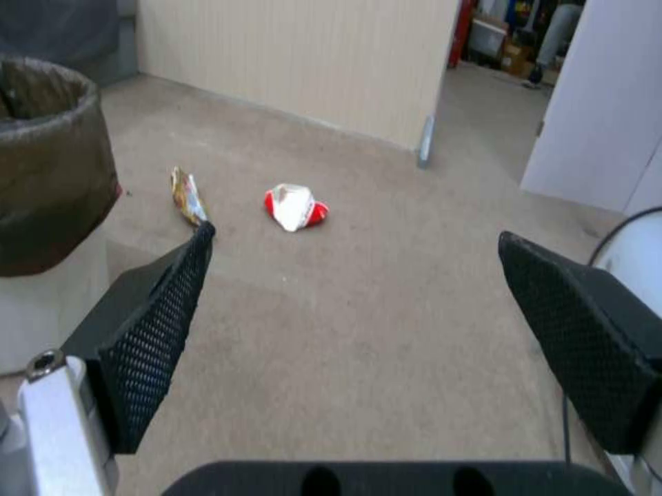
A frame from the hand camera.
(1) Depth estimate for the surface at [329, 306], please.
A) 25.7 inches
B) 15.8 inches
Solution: A
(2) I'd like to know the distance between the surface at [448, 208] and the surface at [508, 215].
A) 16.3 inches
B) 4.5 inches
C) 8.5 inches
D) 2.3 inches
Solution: C
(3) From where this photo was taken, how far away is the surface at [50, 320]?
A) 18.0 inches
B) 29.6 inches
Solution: A
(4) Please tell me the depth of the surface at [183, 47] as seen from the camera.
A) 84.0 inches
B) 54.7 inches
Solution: B
